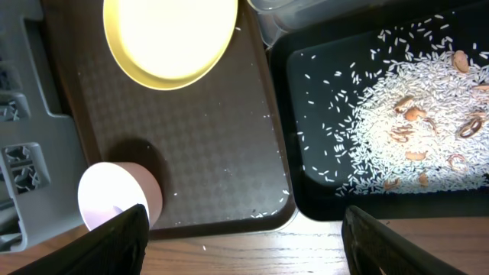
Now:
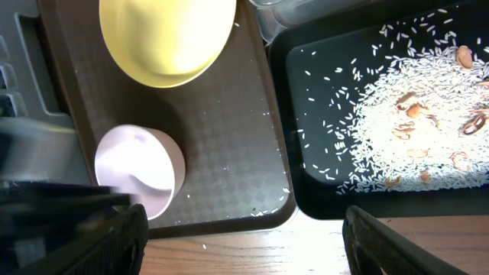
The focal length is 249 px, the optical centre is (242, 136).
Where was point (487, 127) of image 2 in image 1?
[483, 131]
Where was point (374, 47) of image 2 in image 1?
[373, 52]
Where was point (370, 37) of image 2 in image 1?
[369, 41]
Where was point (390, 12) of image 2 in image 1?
[388, 17]
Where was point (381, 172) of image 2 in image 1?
[380, 174]
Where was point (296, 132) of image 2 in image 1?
[295, 134]
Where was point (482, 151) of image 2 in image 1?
[479, 154]
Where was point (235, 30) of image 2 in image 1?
[236, 34]
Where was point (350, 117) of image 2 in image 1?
[349, 120]
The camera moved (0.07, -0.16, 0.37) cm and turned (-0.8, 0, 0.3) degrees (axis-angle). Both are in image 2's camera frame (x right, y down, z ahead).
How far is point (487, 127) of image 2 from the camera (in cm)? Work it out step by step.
Match in image 1: (483, 131)
Lens distortion: small
Corrected for the turn = (483, 131) rotated by (0.8, 0, -0.3) degrees = (483, 126)
Parallax in x = 483 - 487 = -4 px, too small to triangulate
Estimated depth ~ 21.8 cm
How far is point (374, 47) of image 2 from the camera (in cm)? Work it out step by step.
Match in image 1: (373, 52)
Lens distortion: small
Corrected for the turn = (373, 52) rotated by (0.8, 0, -0.3) degrees = (373, 47)
Parallax in x = 373 - 374 = -1 px, too small to triangulate
Estimated depth ~ 23.8 cm
